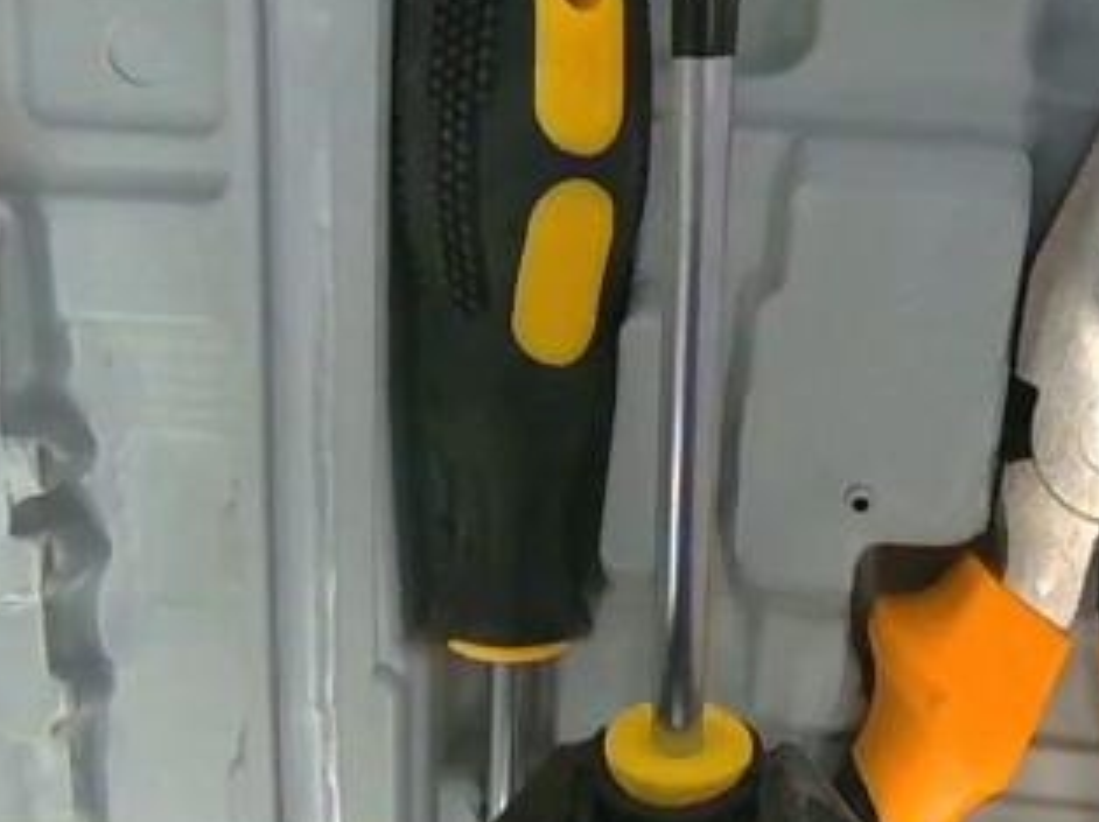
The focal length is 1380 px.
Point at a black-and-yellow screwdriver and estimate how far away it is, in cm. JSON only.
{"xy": [498, 204], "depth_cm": 12.9}
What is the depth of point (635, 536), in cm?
14.9
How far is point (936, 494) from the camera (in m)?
0.146
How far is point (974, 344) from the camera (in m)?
0.141
